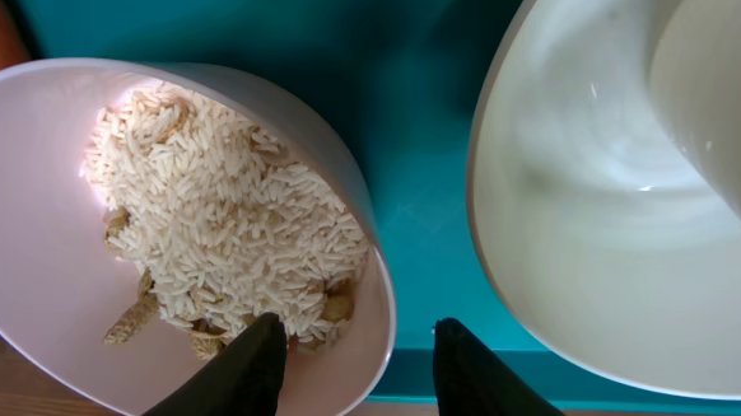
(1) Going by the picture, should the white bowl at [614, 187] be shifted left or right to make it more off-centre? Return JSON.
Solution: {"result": "right"}
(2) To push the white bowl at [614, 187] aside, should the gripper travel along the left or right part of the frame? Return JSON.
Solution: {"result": "right"}
